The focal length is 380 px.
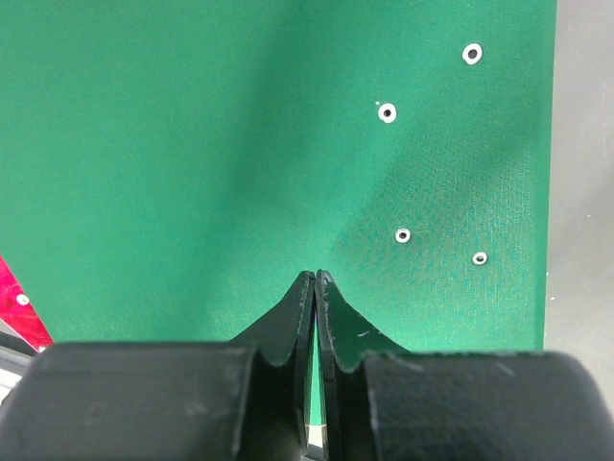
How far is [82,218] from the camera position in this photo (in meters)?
0.193

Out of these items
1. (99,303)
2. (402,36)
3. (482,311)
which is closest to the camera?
(402,36)

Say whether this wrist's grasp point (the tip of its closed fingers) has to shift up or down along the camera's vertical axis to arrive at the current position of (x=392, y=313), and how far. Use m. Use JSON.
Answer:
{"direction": "down", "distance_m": 0.021}

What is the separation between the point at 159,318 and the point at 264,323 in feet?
0.490

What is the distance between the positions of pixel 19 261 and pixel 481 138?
250mm

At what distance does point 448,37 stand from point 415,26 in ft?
0.039

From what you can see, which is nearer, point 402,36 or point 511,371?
point 511,371

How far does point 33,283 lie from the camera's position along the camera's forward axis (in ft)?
0.725

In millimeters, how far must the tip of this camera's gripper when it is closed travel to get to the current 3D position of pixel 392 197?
48

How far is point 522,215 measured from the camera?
15.2 cm

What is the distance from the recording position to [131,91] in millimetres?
158

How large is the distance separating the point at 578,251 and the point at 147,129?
0.267m

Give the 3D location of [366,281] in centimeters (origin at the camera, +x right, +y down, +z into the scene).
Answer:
(2.6, 2.4, 17.9)

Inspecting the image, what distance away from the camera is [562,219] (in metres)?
0.234

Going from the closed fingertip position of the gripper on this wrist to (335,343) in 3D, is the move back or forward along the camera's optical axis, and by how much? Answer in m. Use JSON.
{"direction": "back", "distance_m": 0.070}

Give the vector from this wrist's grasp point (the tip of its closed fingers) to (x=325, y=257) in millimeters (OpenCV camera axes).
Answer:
(6, -7, 28)

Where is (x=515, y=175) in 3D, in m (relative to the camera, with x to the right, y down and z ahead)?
(0.080, -0.022, 0.146)

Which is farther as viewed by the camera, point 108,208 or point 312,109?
point 108,208

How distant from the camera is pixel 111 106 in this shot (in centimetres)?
16.3

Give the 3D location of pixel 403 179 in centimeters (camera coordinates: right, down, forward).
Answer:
(3.7, -2.1, 15.4)

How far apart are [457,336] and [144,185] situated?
0.552 ft

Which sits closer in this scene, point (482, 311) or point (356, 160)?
point (356, 160)

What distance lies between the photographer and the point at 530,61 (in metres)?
0.128

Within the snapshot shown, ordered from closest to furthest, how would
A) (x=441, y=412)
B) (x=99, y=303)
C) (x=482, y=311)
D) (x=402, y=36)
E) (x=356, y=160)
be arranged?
(x=441, y=412)
(x=402, y=36)
(x=356, y=160)
(x=482, y=311)
(x=99, y=303)

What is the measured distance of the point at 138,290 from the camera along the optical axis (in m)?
0.210

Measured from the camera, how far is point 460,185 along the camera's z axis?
0.151m

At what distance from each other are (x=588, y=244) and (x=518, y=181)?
0.140m
